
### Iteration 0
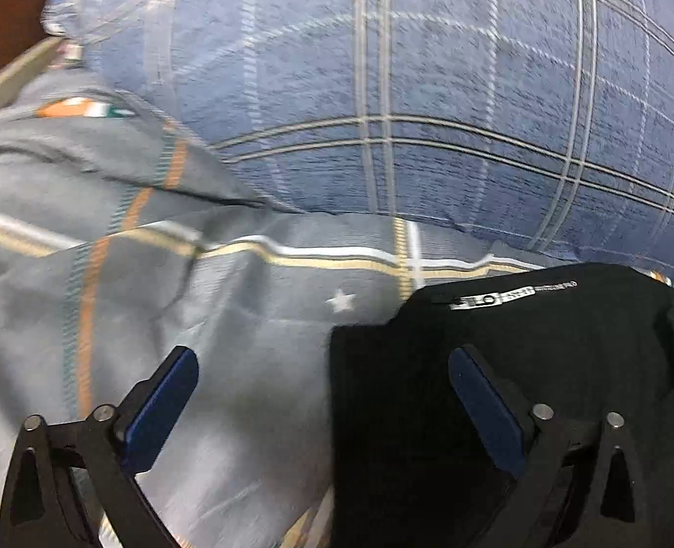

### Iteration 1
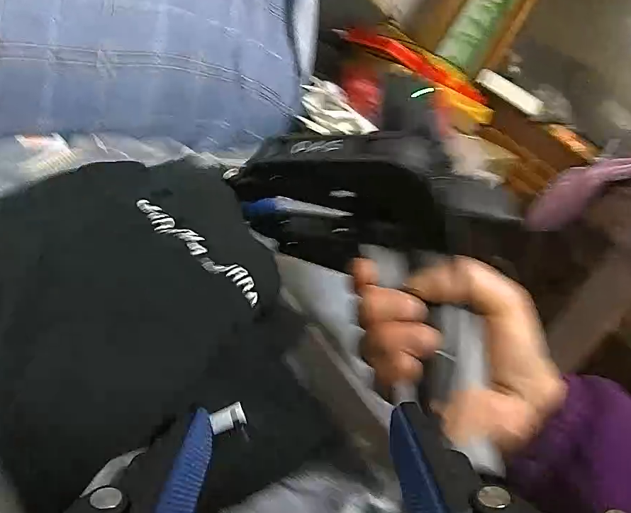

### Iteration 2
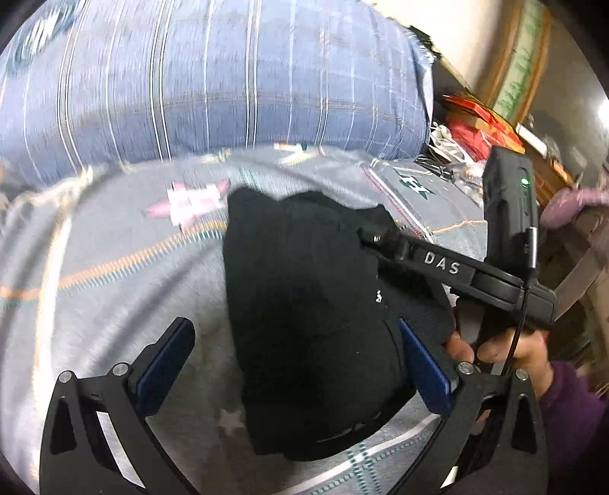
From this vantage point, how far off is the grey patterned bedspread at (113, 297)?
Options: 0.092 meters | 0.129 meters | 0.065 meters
0.129 meters
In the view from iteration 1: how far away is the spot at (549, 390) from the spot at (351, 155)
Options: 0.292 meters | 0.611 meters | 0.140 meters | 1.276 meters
0.140 meters
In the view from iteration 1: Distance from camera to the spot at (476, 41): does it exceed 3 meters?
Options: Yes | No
No
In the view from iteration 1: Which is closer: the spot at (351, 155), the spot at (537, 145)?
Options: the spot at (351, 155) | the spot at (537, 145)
the spot at (351, 155)
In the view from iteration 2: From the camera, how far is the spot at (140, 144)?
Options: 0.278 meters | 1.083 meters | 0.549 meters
0.278 meters
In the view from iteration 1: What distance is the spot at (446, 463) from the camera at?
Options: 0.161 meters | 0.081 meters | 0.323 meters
0.081 meters
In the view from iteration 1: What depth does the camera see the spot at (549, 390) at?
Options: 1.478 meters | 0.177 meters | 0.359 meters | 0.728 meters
0.177 meters
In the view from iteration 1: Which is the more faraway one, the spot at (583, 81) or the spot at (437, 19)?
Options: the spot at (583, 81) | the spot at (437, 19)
the spot at (437, 19)
